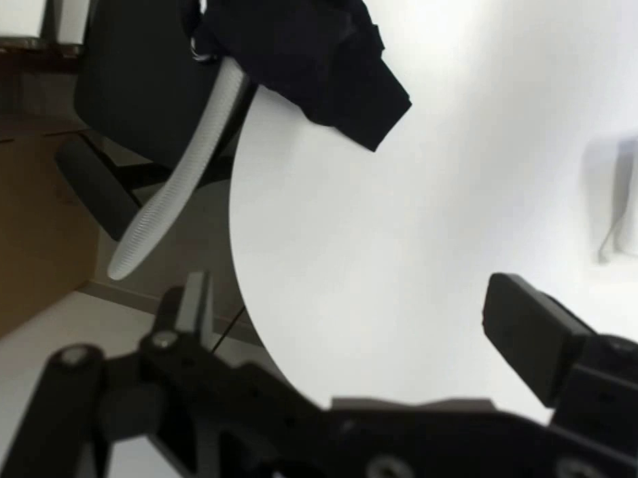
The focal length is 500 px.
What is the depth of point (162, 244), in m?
1.736
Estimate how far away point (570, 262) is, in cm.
72.0
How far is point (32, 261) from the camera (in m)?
1.423
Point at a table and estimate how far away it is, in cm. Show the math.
Pixel: (346, 226)
Endpoints: (230, 205), (608, 205)
Apparent size = 608 - 230 = 378 px
Real size: about 54.7 cm
Depth = focal length * real size / apparent size = 500 * 54.7 / 378 = 72.4 cm
